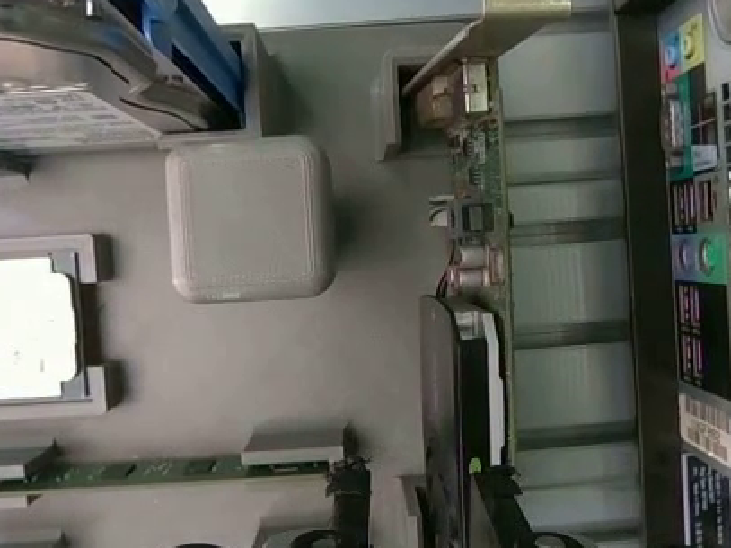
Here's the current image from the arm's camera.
Subtracting the depth of the gpu @ 460,308 from that of the point at 200,308 gives 3 in.
Measured from the camera, the point at 349,236 is 10 in away.
Seen from the camera, the point at 115,200 lies at a depth of 10 in.
Relative to the camera, the point at 333,313 sits at a depth of 11 in.
The Euclidean distance from the point at 462,85 to the point at 115,200 measures 6 in.
The picture puts the point at 338,453 at a depth of 10 in.
